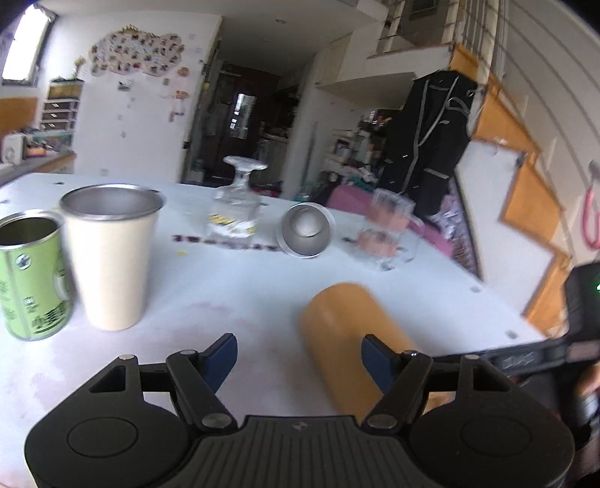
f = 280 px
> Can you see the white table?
yes
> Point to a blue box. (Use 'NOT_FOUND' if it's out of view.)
NOT_FOUND
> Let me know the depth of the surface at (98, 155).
188.5 cm
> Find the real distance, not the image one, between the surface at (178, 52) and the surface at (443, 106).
219.4 cm
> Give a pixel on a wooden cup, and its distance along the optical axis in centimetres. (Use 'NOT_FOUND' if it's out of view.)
(349, 330), 19.0 cm
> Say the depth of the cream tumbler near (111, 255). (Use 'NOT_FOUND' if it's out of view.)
15.5 cm
